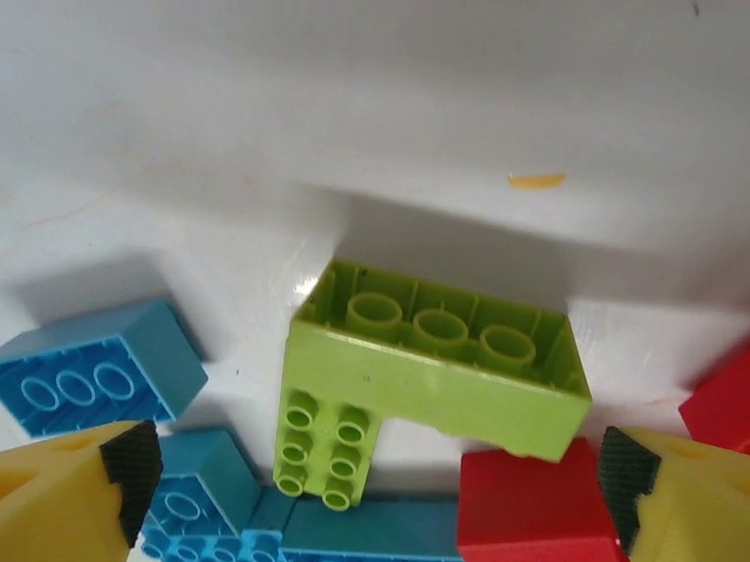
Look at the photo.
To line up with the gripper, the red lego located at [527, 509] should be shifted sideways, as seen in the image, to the left.
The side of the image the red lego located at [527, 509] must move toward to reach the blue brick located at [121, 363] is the left.
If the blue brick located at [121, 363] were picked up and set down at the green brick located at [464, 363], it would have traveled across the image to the right.
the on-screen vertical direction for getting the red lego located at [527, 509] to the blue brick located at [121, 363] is up
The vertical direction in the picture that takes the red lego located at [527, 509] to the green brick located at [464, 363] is up.
